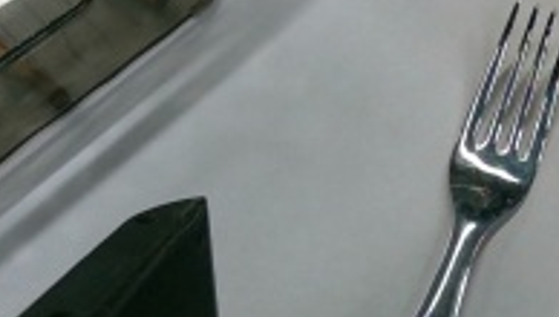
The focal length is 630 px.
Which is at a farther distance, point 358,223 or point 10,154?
point 10,154

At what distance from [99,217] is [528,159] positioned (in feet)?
0.406

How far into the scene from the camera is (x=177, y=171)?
19.2 centimetres

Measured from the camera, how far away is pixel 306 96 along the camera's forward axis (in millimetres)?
194

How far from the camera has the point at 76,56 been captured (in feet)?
0.630

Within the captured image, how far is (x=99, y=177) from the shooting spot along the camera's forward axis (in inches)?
7.72

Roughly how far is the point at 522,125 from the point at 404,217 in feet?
0.147

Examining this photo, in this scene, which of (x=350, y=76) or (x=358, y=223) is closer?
(x=358, y=223)

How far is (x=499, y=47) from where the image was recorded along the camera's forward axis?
0.183 metres

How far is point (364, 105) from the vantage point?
189 millimetres

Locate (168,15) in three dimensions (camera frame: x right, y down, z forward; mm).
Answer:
(-33, -44, 205)

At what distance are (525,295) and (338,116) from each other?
0.075 metres

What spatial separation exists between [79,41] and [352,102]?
7.8cm

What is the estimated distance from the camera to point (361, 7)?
0.204 metres

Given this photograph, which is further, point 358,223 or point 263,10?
point 263,10

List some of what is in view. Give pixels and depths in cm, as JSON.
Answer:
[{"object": "fork", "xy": [482, 174], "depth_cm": 16.9}]

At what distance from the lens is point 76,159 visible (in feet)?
0.656

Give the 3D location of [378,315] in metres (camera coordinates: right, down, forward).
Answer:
(0.026, 0.041, 0.161)
